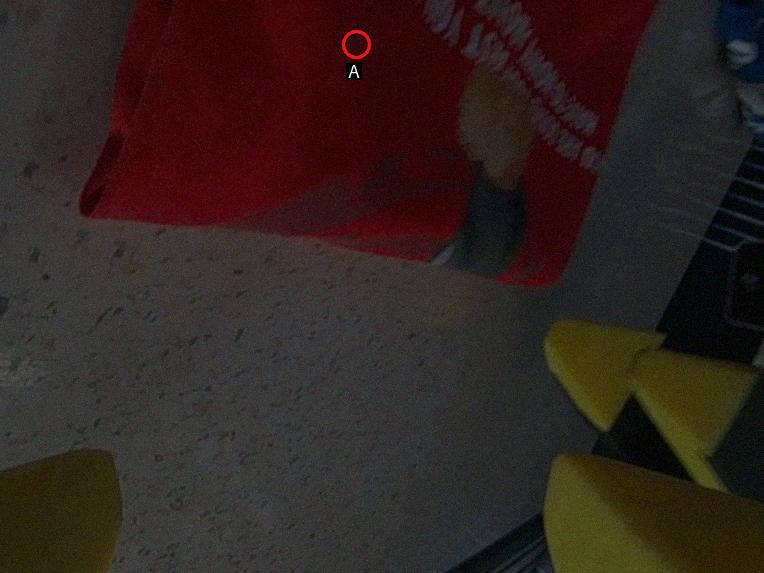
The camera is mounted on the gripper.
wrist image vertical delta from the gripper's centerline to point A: up 4.7 cm
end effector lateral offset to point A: right 0.5 cm
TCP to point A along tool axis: 7.8 cm
